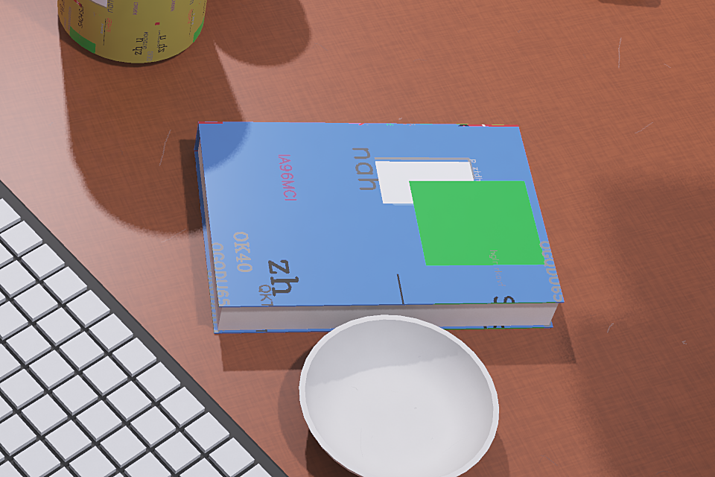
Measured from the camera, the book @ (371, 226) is 37.3in away.
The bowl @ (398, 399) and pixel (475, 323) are 2.8in apart.
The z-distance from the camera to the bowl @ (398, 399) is 35.6in.
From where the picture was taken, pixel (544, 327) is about 37.6in away.
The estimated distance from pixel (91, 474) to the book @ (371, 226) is 8.5in.
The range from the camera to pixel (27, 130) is 38.6in.
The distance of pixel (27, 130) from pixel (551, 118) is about 12.5in.
